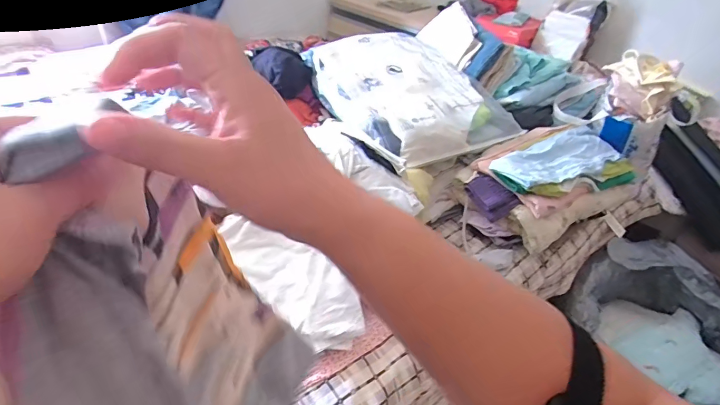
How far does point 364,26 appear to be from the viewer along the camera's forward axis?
7.536 ft

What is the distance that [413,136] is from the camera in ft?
3.10

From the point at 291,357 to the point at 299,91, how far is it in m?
0.91

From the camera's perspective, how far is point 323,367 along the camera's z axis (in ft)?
2.23

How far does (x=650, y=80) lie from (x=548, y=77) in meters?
0.24

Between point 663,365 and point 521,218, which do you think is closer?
point 521,218

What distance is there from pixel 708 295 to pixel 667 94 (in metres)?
0.60

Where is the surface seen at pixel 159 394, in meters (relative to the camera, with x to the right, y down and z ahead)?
(-0.112, 0.107, 0.234)

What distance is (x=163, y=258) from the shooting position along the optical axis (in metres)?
0.25

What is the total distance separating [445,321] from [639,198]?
1.37m

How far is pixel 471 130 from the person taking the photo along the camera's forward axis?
1.02m

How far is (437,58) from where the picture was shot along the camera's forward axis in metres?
1.19

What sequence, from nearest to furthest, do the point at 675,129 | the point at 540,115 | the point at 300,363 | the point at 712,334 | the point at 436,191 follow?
the point at 300,363 < the point at 436,191 < the point at 540,115 < the point at 712,334 < the point at 675,129

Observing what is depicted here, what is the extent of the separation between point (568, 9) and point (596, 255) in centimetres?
115.1

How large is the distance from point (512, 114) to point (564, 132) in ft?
0.45

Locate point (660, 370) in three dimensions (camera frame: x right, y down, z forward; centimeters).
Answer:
(78.0, 43.7, 108.9)

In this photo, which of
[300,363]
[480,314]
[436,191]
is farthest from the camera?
[436,191]

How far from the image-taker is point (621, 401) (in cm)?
22.2

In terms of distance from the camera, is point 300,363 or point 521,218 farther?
point 521,218

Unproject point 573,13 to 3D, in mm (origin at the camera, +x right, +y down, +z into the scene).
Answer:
(906, -798, 1780)

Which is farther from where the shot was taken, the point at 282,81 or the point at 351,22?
the point at 351,22

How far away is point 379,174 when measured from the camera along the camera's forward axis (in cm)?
83.2

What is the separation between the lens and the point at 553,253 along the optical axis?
1.00 metres
